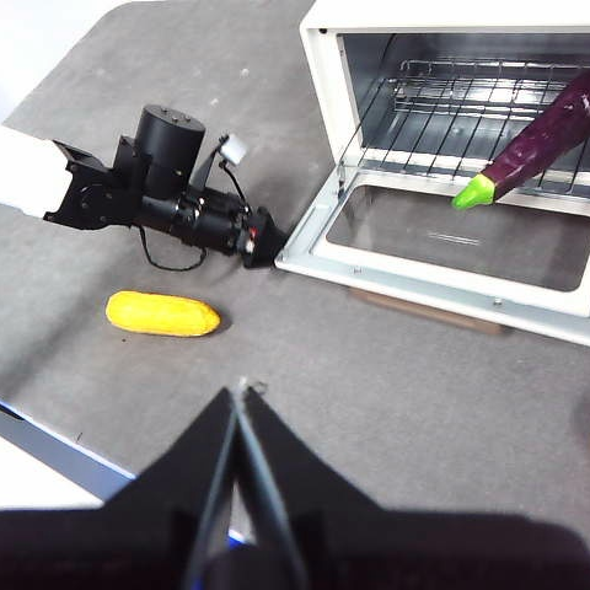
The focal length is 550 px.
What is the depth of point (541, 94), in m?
0.56
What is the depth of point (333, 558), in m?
0.06
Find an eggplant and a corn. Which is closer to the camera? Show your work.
Eggplant: pixel (589, 101), depth: about 43.5 cm
Corn: pixel (135, 312), depth: about 57.1 cm
Depths: 43.5 < 57.1
Closer: eggplant
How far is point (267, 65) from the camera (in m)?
0.81
